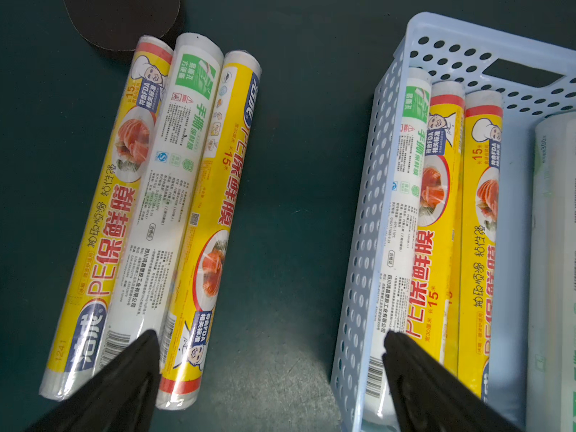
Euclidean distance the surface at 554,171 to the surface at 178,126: 36.0 cm
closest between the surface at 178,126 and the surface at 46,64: the surface at 178,126
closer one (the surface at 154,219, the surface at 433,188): the surface at 154,219
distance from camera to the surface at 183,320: 19.6 cm
